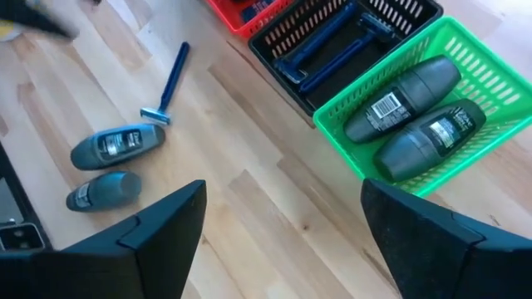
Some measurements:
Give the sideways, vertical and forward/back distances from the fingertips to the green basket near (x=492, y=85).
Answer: 19.1cm to the right, then 2.4cm up, then 14.7cm forward
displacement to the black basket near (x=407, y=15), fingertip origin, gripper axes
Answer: 13.5cm to the right, then 8.7cm up, then 20.9cm forward
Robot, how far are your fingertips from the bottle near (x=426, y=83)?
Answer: 20.4cm
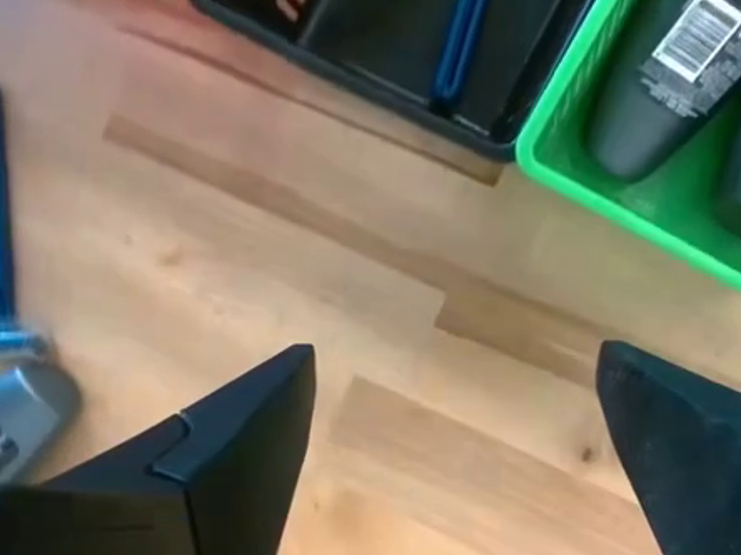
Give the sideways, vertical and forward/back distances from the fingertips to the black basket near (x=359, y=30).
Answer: 3.3cm to the left, then 7.3cm up, then 13.1cm forward
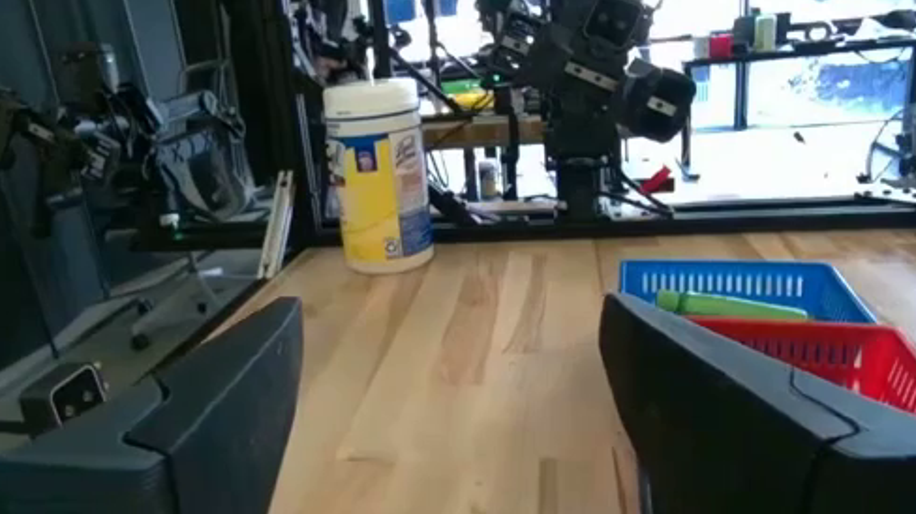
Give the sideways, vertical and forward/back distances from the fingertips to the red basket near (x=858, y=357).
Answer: 26.1cm to the right, then 14.7cm down, then 21.9cm forward
